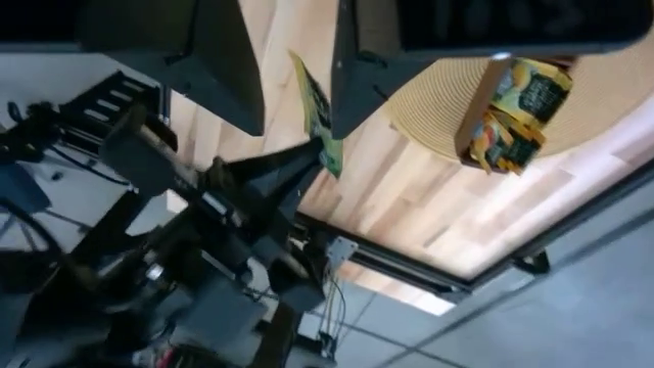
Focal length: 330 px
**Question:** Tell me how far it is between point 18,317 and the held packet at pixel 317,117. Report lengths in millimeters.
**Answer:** 186 mm

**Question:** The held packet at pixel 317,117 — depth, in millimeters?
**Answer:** 216 mm

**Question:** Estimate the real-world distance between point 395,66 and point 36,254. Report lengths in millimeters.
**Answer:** 214 mm

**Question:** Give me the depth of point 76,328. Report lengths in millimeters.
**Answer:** 178 mm

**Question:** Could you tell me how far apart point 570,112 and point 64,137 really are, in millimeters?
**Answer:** 908 mm

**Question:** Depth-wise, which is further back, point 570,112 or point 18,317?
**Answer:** point 570,112

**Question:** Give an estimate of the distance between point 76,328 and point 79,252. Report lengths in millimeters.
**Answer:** 409 mm

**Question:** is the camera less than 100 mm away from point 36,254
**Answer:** nope

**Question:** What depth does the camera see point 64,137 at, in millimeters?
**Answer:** 677 mm

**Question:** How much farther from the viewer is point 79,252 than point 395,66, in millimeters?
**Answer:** 443 mm

